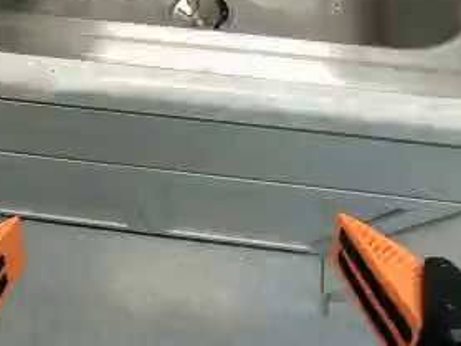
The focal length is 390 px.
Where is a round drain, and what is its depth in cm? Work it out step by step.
Position in the image: (205, 12)
Edge pixels: (169, 11), (230, 11)
Size in the image = 230 - 169 = 61 px
Actual size ≈ 8.8 cm
Distance = focal length · actual size / size in the image = 390 · 8.8 / 61 = 56.3 cm
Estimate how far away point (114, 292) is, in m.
1.016
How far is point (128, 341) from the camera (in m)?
0.970
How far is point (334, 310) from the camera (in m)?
1.003
